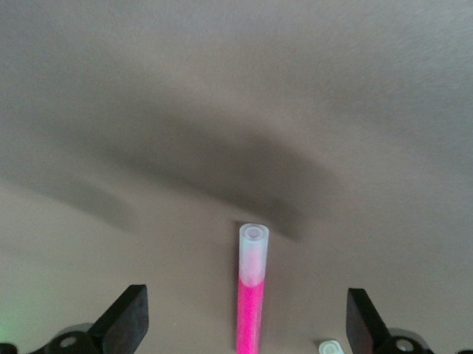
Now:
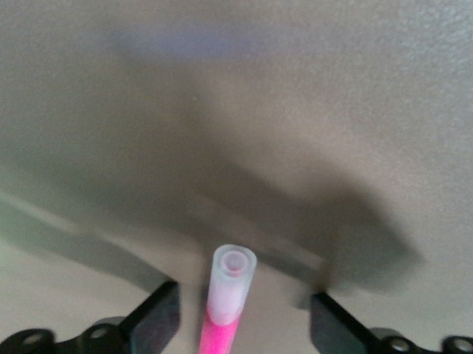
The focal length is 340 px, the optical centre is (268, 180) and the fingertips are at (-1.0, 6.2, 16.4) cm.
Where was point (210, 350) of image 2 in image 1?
[244, 310]
